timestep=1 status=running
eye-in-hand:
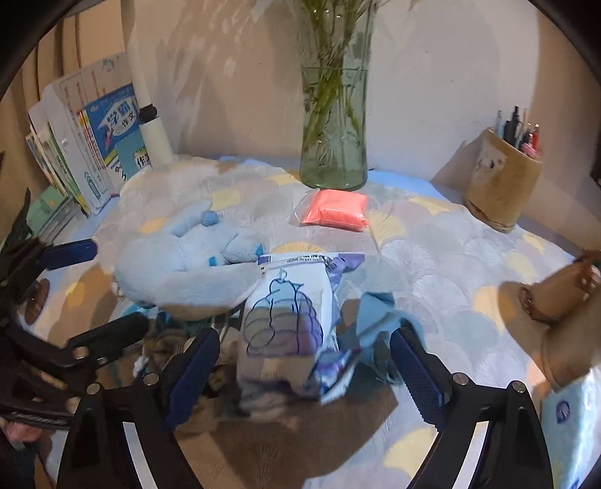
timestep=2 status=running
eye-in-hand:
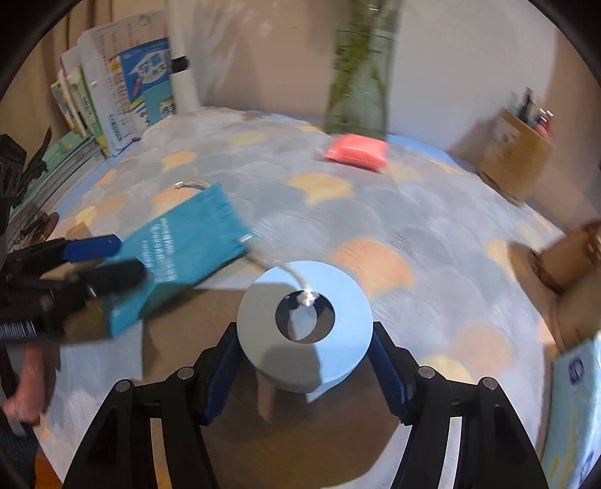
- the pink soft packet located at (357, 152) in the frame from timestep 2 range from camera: 0.21 m
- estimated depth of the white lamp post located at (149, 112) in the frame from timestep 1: 0.27 m
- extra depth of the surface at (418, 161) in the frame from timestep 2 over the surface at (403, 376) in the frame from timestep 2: 0.16 m
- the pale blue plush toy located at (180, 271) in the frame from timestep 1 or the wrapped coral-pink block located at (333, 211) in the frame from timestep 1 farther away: The wrapped coral-pink block
